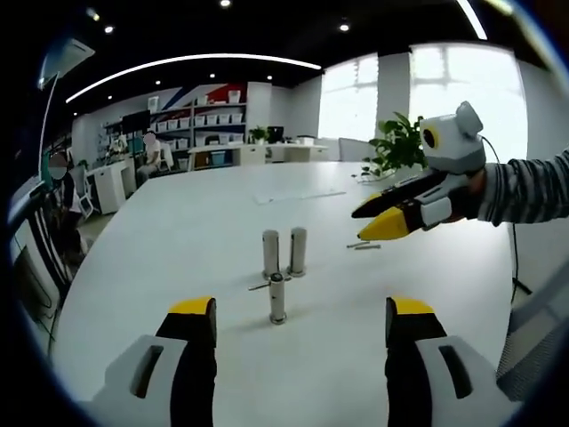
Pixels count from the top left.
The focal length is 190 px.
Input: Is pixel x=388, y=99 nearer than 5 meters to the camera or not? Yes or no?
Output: Yes
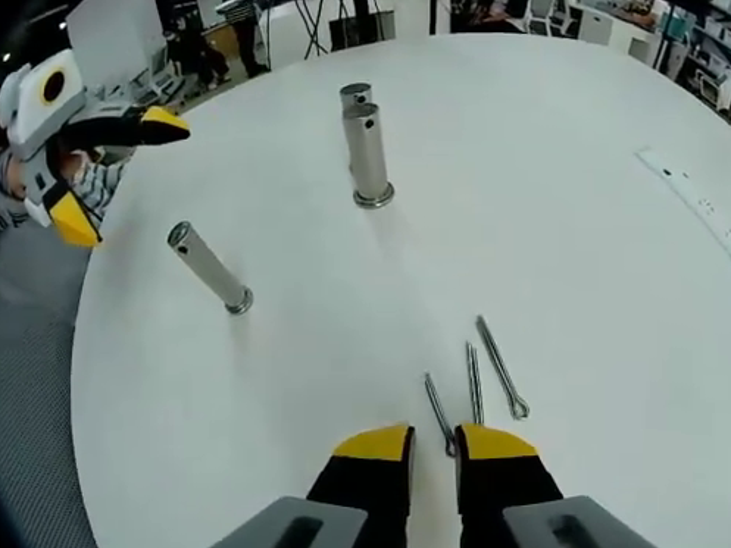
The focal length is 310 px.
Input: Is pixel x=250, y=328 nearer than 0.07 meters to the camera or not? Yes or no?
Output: No
